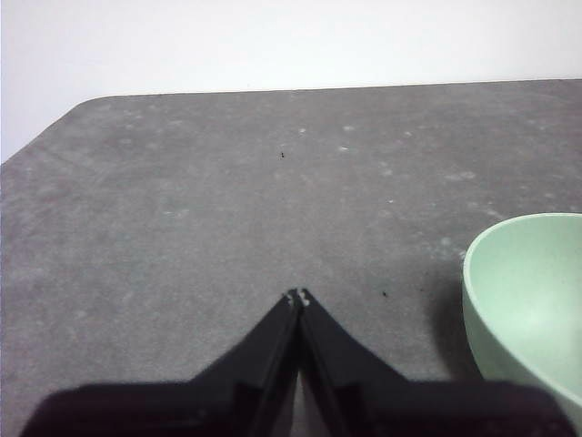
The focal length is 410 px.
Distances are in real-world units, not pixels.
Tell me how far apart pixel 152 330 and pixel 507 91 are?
27.61 inches

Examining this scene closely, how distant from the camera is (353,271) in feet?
1.077

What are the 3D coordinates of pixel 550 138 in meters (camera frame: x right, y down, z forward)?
(0.330, -0.105, 0.542)

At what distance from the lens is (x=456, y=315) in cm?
28.7

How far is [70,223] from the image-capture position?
0.397 m

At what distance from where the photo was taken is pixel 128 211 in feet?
1.357

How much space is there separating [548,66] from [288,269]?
71.6 centimetres

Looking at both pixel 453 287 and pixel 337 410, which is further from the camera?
pixel 453 287

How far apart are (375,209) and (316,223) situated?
0.204ft

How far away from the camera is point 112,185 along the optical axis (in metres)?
0.460

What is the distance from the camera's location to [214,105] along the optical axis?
702 millimetres

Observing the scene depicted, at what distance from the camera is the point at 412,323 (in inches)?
11.08

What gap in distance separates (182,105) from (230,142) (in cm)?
20.1

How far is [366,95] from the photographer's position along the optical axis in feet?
2.387

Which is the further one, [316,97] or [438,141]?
[316,97]

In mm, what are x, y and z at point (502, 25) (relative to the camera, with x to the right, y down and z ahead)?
(355, -337, 720)

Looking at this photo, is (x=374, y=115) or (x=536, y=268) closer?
(x=536, y=268)
